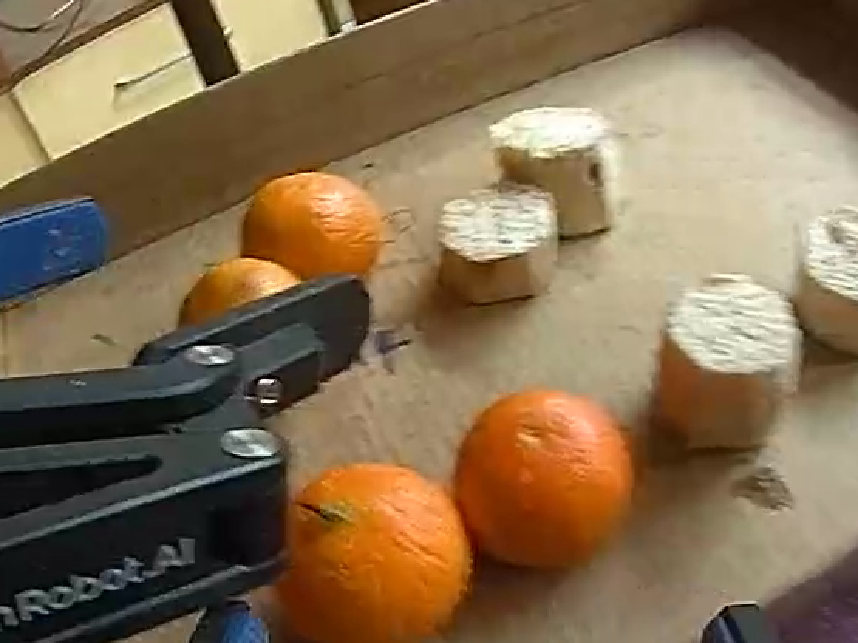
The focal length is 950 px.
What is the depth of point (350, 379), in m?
0.223
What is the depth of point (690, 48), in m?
0.301
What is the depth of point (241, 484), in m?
0.111
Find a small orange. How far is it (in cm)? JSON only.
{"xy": [540, 483], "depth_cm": 16.8}
